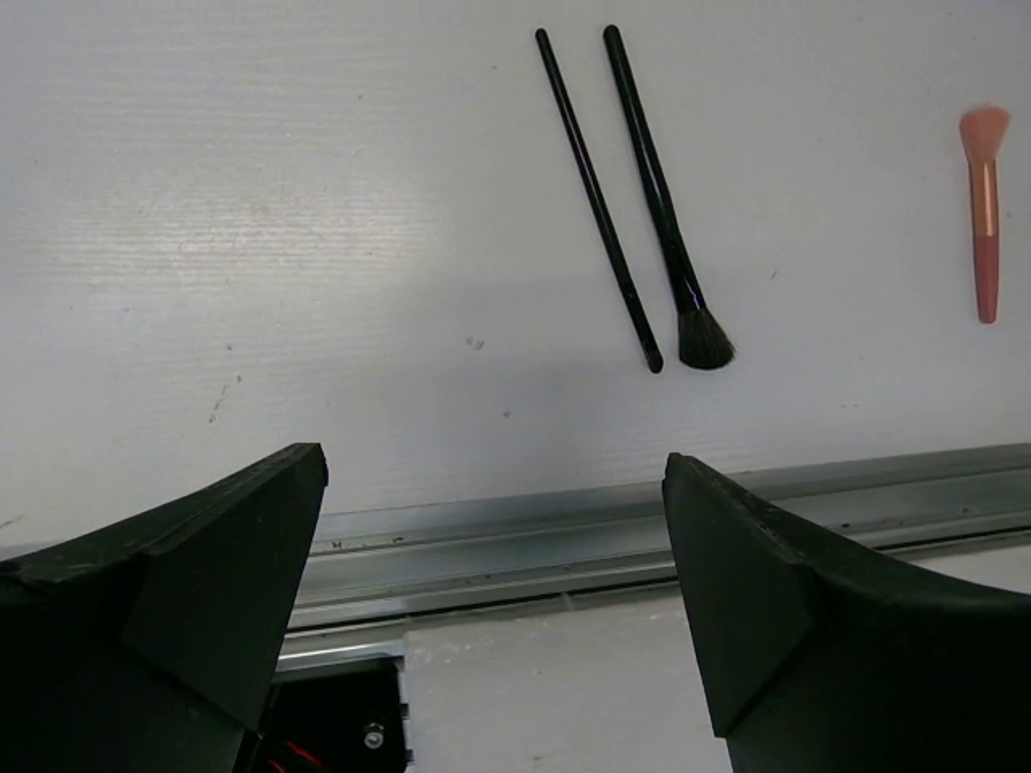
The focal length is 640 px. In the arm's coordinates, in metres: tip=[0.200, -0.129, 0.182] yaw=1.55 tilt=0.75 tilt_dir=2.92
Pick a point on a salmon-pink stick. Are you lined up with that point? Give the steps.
Salmon-pink stick: pixel (985, 210)
Spot straight below the gripper: (442, 374)
Offset right in the image ≈ 0.297 m
Offset up in the image ≈ 0.089 m
Image right, in the arm's axes = (cos(yaw), sin(yaw)) = (cos(1.55), sin(1.55)) = (0.021, 1.000)
Image up, in the arm's axes = (-sin(yaw), cos(yaw)) = (-1.000, 0.021)
Move = offset right · image right + offset up · image up = 0.297 · (0.021, 1.000) + 0.089 · (-1.000, 0.021) = (-0.083, 0.299) m
New position = tip + move = (0.200, -0.129) + (-0.083, 0.299) = (0.117, 0.170) m
Length of the move = √((-0.083)² + 0.299²) = 0.310 m
Lined up (within 0.02 m)? 0.310 ≥ 0.02, so no
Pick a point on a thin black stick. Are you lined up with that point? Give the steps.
Thin black stick: pixel (598, 203)
Spot straight below the gripper: (442, 374)
Offset right in the image ≈ 0.077 m
Offset up in the image ≈ 0.086 m
Image right, in the arm's axes = (cos(yaw), sin(yaw)) = (cos(1.55), sin(1.55)) = (0.021, 1.000)
Image up, in the arm's axes = (-sin(yaw), cos(yaw)) = (-1.000, 0.021)
Move = offset right · image right + offset up · image up = 0.077 · (0.021, 1.000) + 0.086 · (-1.000, 0.021) = (-0.084, 0.079) m
New position = tip + move = (0.200, -0.129) + (-0.084, 0.079) = (0.116, -0.050) m
Length of the move = √((-0.084)² + 0.079²) = 0.115 m
Lined up (within 0.02 m)? 0.115 ≥ 0.02, so no
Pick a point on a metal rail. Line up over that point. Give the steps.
Metal rail: pixel (645, 525)
Spot straight below the gripper: (442, 374)
Offset right in the image ≈ 0.115 m
Offset up in the image ≈ -0.089 m
Image right, in the arm's axes = (cos(yaw), sin(yaw)) = (cos(1.55), sin(1.55)) = (0.021, 1.000)
Image up, in the arm's axes = (-sin(yaw), cos(yaw)) = (-1.000, 0.021)
Move = offset right · image right + offset up · image up = 0.115 · (0.021, 1.000) + (-0.089) · (-1.000, 0.021) = (0.091, 0.113) m
New position = tip + move = (0.200, -0.129) + (0.091, 0.113) = (0.291, -0.016) m
Length of the move = √(0.091² + 0.113²) = 0.145 m
Lined up to begin with (within 0.02 m)? 0.145 ≥ 0.02, so no
